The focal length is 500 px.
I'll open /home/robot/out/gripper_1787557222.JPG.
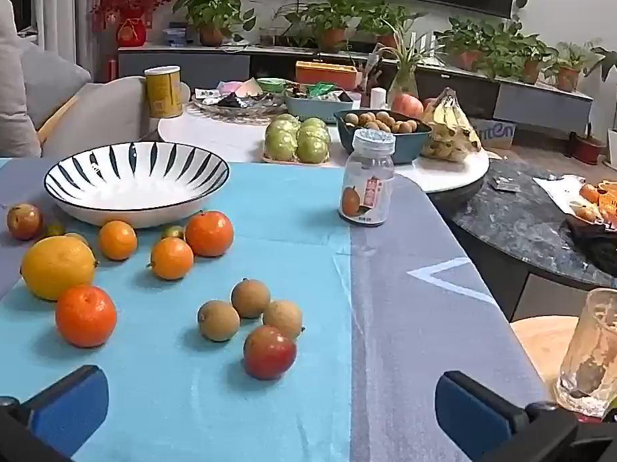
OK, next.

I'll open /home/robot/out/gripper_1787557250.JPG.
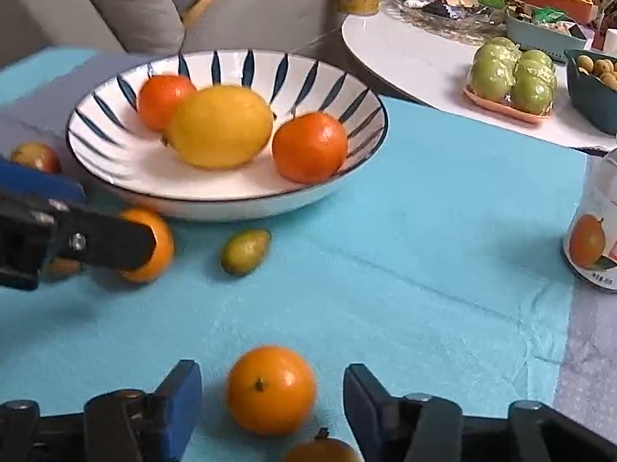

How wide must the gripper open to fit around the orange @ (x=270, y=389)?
1.0 inches
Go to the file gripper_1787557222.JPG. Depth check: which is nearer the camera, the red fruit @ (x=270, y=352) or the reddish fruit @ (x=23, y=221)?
the red fruit
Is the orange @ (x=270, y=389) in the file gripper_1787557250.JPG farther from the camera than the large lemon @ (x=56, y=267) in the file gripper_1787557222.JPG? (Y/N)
N
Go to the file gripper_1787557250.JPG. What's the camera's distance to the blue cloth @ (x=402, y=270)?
9.2 inches
